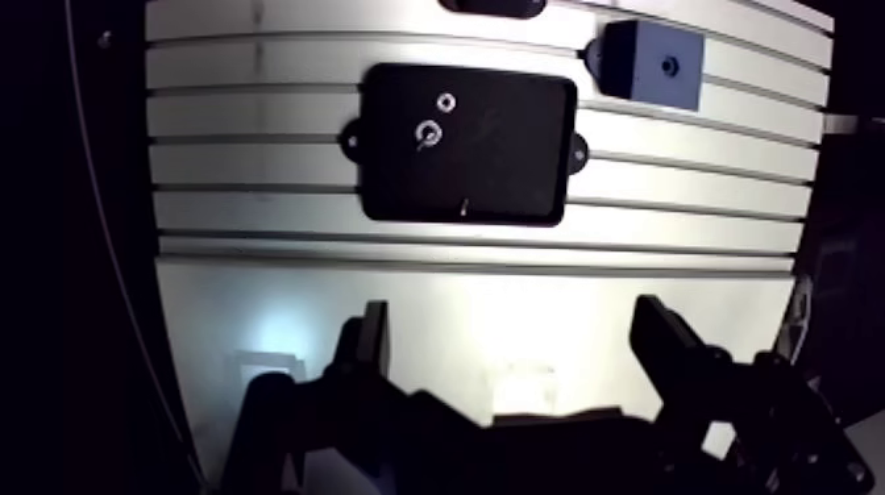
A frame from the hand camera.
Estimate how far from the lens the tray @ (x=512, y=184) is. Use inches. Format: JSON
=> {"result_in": 19.3}
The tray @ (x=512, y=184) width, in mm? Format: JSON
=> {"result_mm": 149}
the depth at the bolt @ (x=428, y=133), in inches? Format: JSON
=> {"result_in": 18.4}
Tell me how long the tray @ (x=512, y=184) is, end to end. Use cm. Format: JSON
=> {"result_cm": 24.3}
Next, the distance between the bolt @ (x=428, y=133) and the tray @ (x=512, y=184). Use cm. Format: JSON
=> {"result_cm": 9.8}
